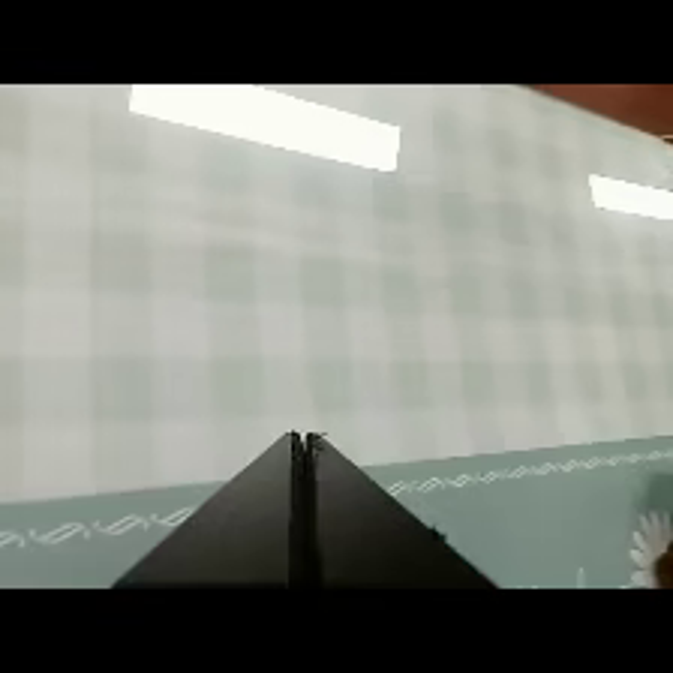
Need depth of the spot at x=431, y=262 from the camera.
a. 919 mm
b. 598 mm
c. 1414 mm
b
The spot at x=259, y=130 from the spot at x=668, y=362, distance?
a. 511 mm
b. 252 mm
a
What's the z-distance of the spot at x=653, y=563 from the camera?
a. 3154 mm
b. 663 mm
c. 1446 mm
d. 304 mm
b
If you measured straight from the spot at x=256, y=208 to the spot at x=431, y=262 with a ruler, what would you get?
a. 166 mm
b. 244 mm
a
What's the distance to the spot at x=256, y=208 from the camera position?
a. 343 mm
b. 509 mm
b
Where along the depth axis is the spot at x=52, y=530, counting from the camera?
a. 123 mm
b. 219 mm
c. 388 mm
d. 688 mm
c
Which is closer: the spot at x=259, y=130, the spot at x=115, y=160?
a. the spot at x=259, y=130
b. the spot at x=115, y=160
b
